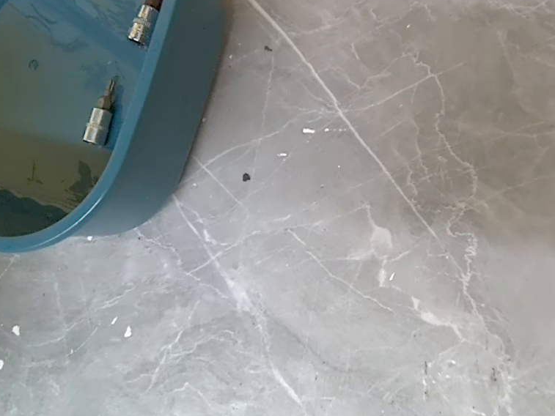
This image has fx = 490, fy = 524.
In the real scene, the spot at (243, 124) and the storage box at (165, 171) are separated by 1.9 inches, point to point.
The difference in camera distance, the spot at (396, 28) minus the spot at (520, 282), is 1.3 inches.
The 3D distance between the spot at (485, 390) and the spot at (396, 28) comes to 6.6 inches.
